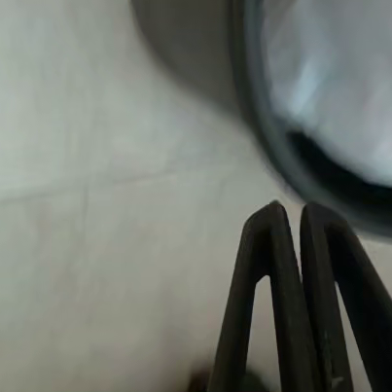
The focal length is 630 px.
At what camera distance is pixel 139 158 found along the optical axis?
0.560 metres

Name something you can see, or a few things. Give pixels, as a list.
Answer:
- bin (191, 8)

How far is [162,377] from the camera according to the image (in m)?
0.635

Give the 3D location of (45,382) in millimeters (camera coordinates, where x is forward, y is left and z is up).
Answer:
(593, 141, -176)

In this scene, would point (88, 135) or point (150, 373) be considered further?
point (150, 373)

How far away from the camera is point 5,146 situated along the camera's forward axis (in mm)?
521

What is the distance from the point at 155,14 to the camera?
0.503 m

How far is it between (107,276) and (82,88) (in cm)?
17.0

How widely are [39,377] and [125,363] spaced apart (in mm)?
82

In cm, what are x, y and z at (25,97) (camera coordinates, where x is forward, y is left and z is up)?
(51.6, 13.3, 7.6)

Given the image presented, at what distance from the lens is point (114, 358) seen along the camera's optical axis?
0.610m

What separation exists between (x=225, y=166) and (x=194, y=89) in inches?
3.06

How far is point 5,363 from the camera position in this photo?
0.574m

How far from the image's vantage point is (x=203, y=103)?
56.5 centimetres

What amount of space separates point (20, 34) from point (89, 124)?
3.35 inches

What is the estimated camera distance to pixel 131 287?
595 millimetres
